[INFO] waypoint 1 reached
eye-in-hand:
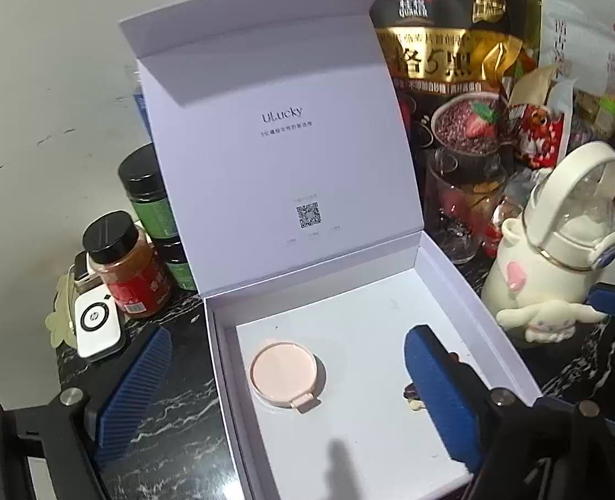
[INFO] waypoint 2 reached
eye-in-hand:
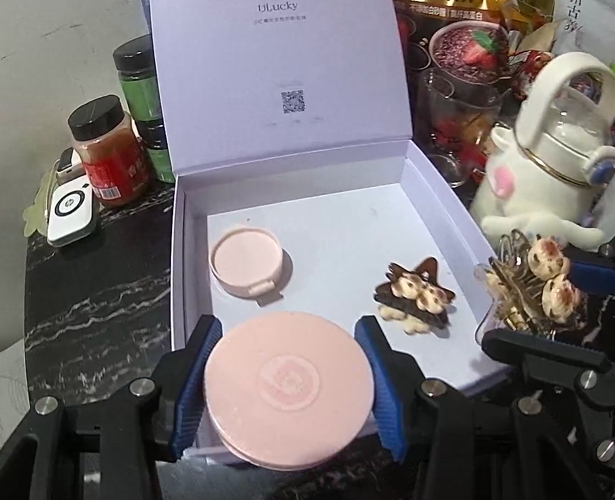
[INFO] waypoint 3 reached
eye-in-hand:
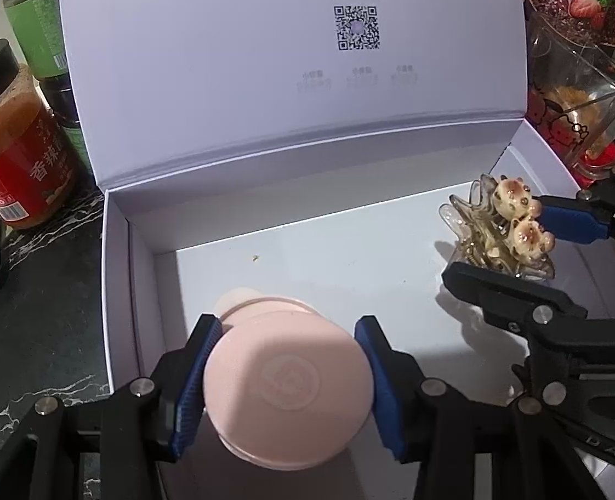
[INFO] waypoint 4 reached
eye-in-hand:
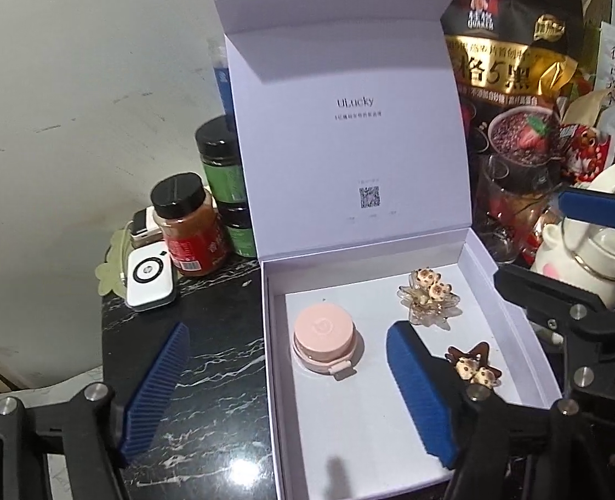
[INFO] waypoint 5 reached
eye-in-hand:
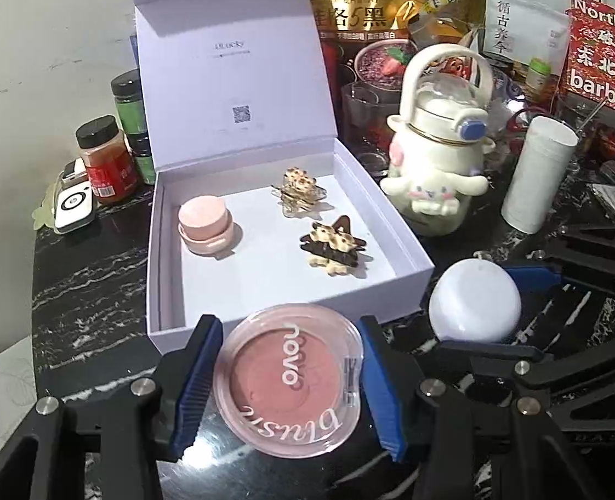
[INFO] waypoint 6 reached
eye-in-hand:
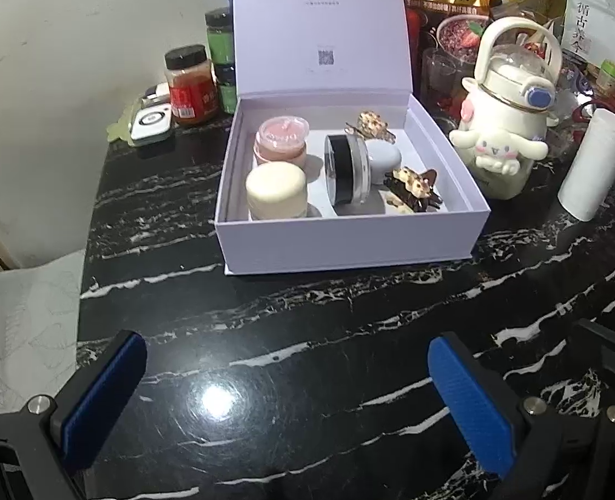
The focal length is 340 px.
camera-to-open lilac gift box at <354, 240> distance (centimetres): 26.0
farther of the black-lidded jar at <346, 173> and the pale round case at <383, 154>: pale round case
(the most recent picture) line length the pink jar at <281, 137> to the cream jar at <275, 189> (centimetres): 8.2
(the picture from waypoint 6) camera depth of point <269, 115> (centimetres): 40.1
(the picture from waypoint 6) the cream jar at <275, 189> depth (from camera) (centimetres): 27.3
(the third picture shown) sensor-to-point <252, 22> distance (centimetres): 10.0
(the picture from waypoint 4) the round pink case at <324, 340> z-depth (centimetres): 27.3
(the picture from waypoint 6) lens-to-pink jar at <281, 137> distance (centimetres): 32.6
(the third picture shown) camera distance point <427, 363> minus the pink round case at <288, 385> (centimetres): 5.7
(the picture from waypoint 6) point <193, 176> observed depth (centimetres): 37.3
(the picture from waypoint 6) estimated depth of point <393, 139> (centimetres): 36.9
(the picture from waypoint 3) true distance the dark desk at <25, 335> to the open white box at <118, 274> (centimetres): 10.3
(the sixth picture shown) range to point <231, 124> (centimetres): 44.6
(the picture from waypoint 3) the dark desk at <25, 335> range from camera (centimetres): 13.6
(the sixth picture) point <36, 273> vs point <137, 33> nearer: point <137, 33>
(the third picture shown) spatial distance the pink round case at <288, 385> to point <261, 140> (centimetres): 8.9
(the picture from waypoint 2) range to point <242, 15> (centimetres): 23.3
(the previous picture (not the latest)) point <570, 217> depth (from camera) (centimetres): 38.1
